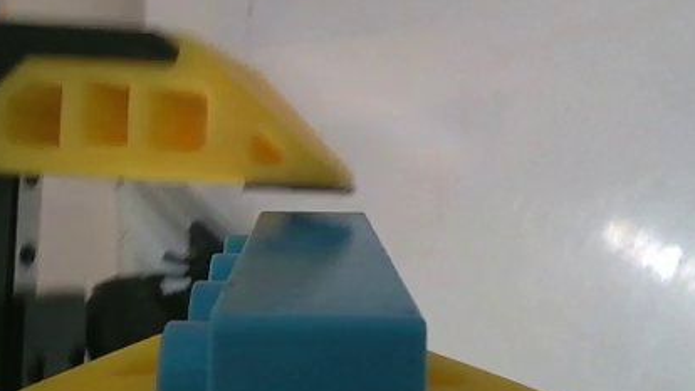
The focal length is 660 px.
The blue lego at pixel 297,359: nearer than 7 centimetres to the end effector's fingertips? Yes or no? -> Yes.
